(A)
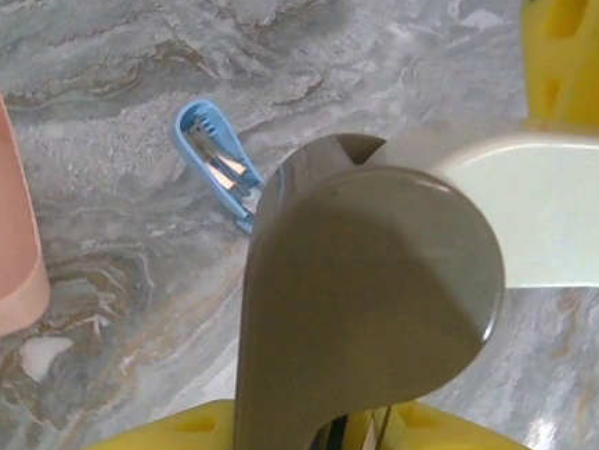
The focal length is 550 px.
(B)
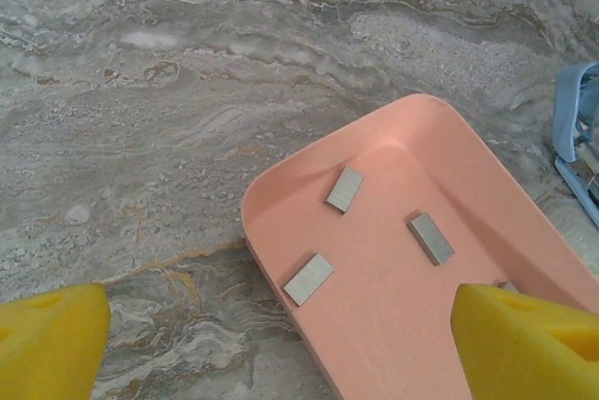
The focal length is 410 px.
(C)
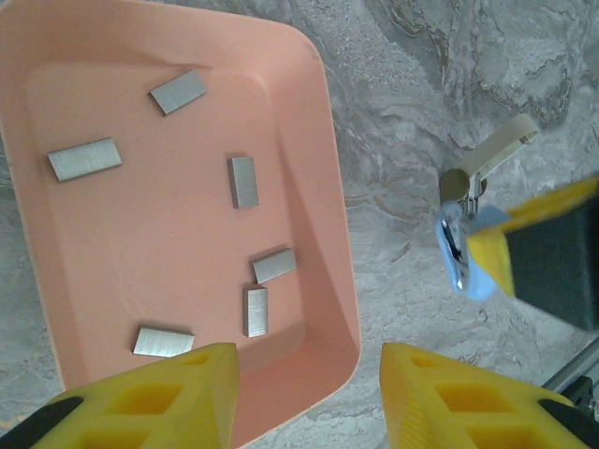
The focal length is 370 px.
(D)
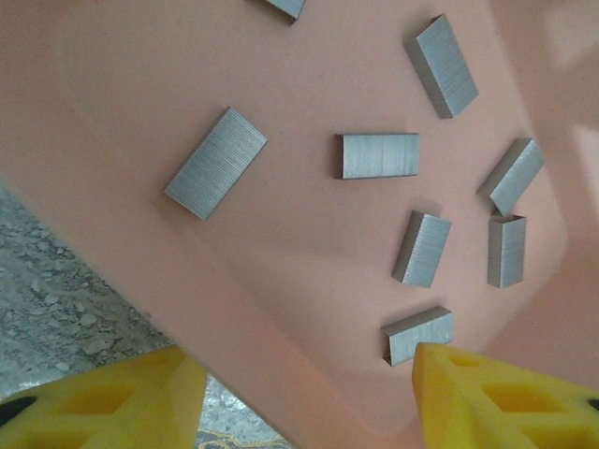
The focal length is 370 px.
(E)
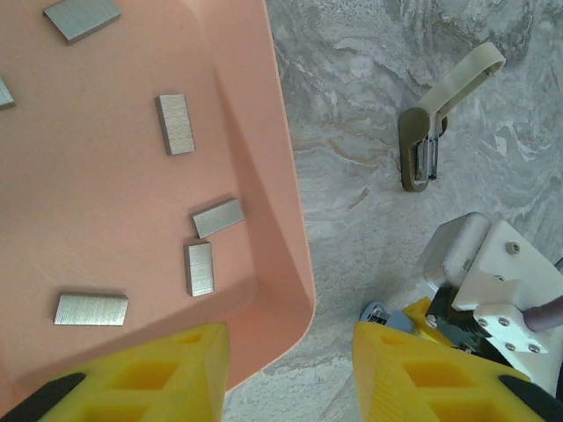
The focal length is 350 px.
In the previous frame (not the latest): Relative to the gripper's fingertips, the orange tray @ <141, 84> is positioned 1.6 inches to the left, 2.5 inches up and 0.8 inches forward.
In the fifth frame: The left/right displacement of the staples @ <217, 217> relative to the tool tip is 1.5 inches to the left.
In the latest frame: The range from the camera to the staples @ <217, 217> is 7.0 inches.
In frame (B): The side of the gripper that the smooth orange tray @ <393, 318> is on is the right.
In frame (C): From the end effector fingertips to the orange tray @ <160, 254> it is 4.5 inches.
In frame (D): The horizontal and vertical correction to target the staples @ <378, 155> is 0.8 inches to the right and 1.7 inches up.
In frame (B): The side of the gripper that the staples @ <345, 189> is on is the right.
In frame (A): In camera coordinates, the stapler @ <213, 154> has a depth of 10.6 inches.
